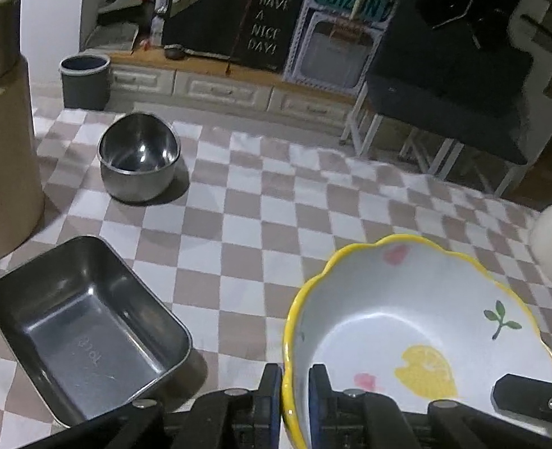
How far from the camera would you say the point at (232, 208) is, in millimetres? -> 418 millimetres
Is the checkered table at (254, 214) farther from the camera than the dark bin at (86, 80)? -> No
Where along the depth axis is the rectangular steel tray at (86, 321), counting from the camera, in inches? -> 11.3 inches
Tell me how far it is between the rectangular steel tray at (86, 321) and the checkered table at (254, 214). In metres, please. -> 0.198 metres
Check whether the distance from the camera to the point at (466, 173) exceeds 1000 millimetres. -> Yes
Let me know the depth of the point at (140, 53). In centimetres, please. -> 188.6 centimetres
